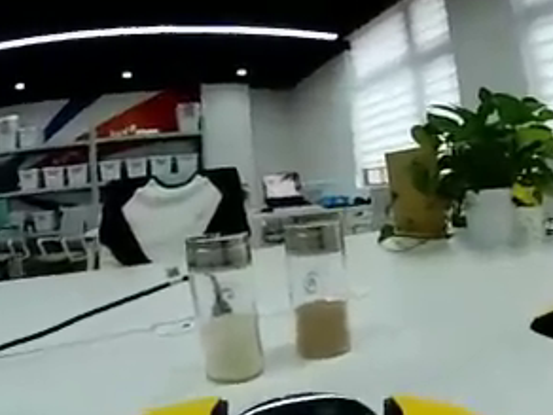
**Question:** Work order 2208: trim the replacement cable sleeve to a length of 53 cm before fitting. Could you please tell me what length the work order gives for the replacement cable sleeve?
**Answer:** The work order gives a length of 53 cm.

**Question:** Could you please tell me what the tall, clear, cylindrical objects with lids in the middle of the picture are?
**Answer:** They are clear jars with lids, each partly filled with contents.

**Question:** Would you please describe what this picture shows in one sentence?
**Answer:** The picture shows two lidded clear jars on a white tabletop, with a potted plant to the right and a chair, shelves and windows in the background.

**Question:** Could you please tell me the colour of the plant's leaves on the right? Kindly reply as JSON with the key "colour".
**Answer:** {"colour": "green"}

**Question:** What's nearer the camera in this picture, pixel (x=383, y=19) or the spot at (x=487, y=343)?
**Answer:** the spot at (x=487, y=343)

